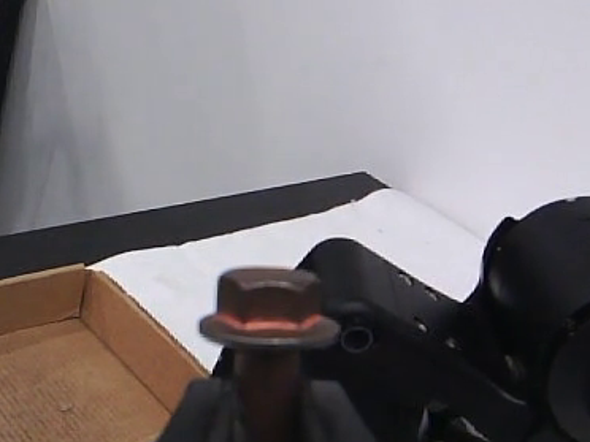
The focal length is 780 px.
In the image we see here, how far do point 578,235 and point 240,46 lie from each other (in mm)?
870

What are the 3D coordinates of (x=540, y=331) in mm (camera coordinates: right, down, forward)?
(74, 34, 244)

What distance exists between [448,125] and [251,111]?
29.9 centimetres

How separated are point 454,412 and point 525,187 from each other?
0.65 m

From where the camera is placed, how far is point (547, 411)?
9.70 inches

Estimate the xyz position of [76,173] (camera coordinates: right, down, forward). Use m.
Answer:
(-0.387, -0.085, 1.372)

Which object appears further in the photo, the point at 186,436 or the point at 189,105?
the point at 189,105

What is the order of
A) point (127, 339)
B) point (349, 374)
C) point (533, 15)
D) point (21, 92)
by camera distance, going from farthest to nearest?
point (21, 92)
point (533, 15)
point (127, 339)
point (349, 374)

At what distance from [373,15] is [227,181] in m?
0.34

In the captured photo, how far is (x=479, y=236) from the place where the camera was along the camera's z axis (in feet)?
2.99

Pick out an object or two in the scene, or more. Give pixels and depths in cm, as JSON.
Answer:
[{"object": "open cardboard box", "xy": [0, 401], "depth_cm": 45.3}]

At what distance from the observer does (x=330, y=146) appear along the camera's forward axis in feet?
3.33

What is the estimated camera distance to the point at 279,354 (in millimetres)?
101

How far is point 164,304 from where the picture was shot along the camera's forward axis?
0.59 meters

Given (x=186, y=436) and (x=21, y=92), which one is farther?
(x=21, y=92)

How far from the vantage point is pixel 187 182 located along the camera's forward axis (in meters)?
1.20

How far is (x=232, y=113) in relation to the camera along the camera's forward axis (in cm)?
111.1

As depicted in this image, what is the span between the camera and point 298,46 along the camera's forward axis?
1016 mm
